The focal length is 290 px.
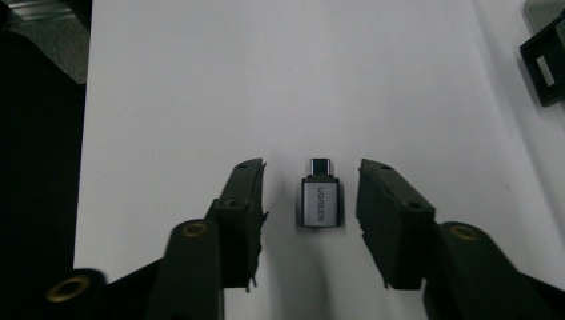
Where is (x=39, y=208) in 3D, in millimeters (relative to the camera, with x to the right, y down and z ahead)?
(-140, 28, 166)

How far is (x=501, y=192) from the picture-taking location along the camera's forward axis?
0.356 feet

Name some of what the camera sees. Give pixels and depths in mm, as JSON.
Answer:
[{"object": "box", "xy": [543, 63], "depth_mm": 110}, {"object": "small grey USB adapter", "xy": [320, 203], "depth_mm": 108}]

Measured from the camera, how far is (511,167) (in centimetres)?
11.1

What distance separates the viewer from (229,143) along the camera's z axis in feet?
0.406

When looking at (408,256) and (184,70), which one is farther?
(184,70)

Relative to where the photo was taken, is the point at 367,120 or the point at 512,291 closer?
the point at 512,291

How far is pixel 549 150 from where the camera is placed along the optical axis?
11.1cm

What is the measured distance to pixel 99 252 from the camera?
0.117 m

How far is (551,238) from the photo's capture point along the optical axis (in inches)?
4.06

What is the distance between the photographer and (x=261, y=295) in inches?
4.19

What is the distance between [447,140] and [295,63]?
0.236 feet

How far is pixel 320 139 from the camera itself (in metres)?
0.120

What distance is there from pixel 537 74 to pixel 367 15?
72 mm

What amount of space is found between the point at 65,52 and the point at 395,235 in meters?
1.319

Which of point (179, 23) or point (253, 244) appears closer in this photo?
point (253, 244)

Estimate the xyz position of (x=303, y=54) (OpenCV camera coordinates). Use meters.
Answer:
(0.010, -0.049, 0.132)

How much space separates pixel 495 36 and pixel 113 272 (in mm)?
189
